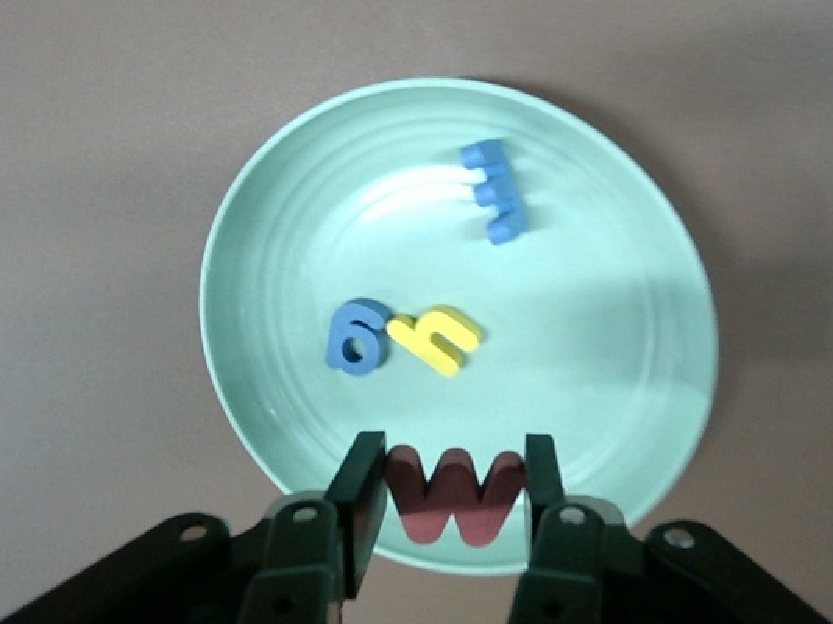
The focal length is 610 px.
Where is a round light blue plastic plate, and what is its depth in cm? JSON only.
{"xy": [353, 206], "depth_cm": 24.1}
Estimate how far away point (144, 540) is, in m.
0.106
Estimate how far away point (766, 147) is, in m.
0.215
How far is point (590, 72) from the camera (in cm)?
21.9
